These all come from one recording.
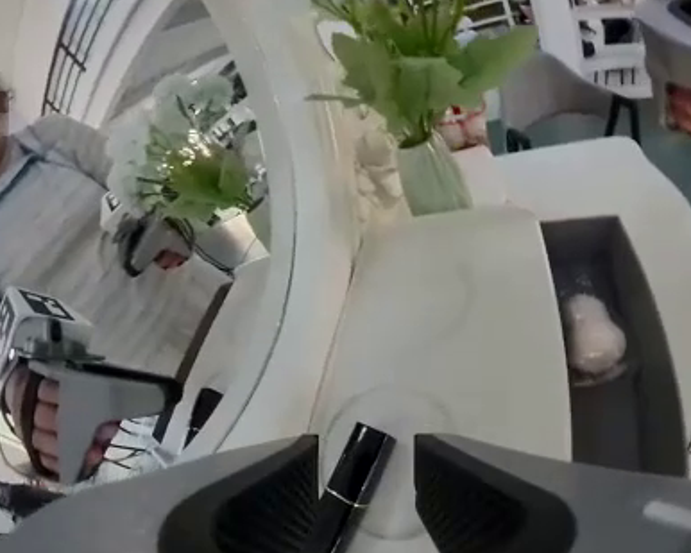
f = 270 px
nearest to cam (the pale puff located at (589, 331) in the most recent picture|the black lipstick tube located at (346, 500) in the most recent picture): The black lipstick tube.
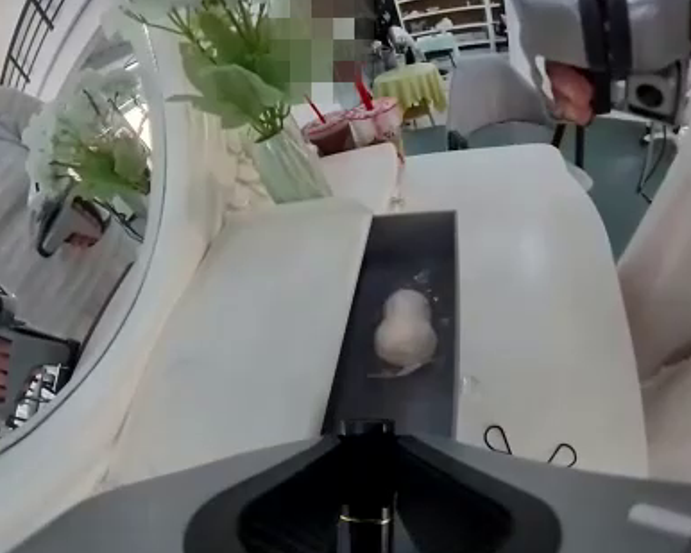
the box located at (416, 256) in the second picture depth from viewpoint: 218 mm.
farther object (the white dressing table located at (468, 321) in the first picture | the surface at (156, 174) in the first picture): The surface at (156, 174) in the first picture.
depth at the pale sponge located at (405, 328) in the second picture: 163 mm.
